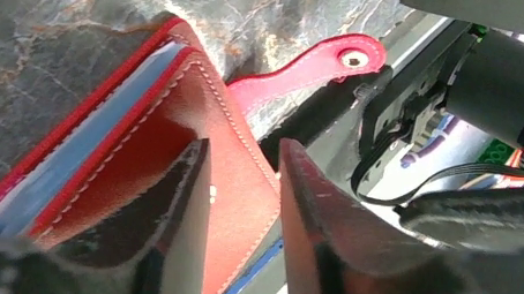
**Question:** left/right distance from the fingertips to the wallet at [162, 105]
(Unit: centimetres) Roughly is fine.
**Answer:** 2 to the left

